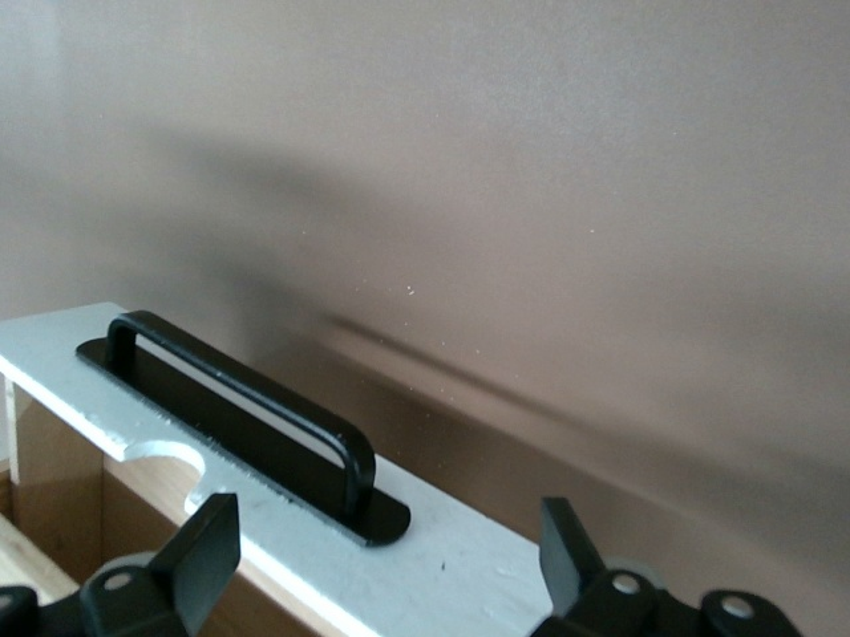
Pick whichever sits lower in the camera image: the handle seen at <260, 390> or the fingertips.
The fingertips

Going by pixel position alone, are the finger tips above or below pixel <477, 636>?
Above

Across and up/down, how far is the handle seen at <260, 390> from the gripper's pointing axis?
Left 63 mm, up 21 mm

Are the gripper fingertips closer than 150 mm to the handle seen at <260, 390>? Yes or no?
Yes

